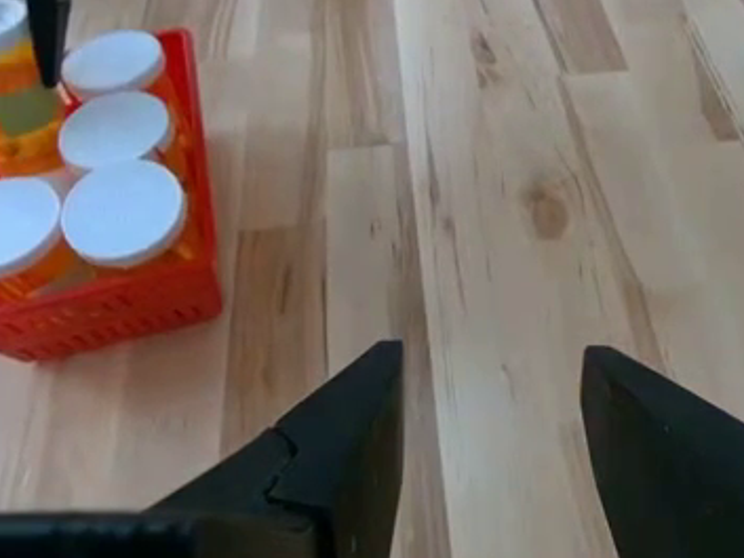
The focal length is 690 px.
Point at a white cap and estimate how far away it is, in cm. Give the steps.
Position in the image: (125, 211)
Opposite edges: (66, 238), (181, 192)
Size in the image = √((181 - 66)² + (238 - 192)²) = 124 px
Real size ≈ 4.4 cm
Distance from the camera = focal length × real size / size in the image = 690 × 4.4 / 124 = 24.5 cm
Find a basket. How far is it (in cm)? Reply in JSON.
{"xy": [110, 310], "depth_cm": 26.9}
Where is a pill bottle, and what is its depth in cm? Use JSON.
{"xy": [121, 129], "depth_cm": 28.3}
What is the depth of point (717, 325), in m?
0.297
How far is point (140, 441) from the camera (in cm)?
27.6
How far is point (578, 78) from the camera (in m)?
0.393
